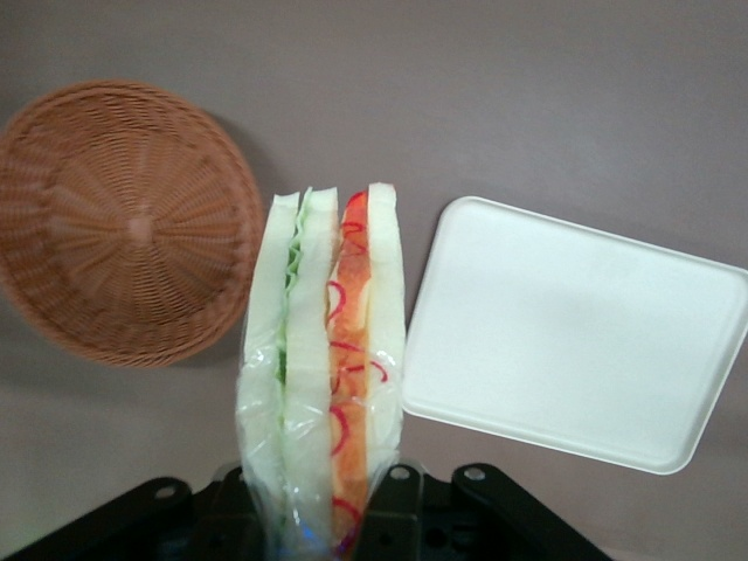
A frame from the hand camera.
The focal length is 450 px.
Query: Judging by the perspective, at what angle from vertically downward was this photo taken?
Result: 10 degrees.
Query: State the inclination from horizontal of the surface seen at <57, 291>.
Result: 58 degrees.
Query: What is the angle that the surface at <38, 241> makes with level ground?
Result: 46 degrees.
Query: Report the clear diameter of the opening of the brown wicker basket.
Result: 274 mm.
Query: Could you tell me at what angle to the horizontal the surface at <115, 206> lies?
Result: 2 degrees.
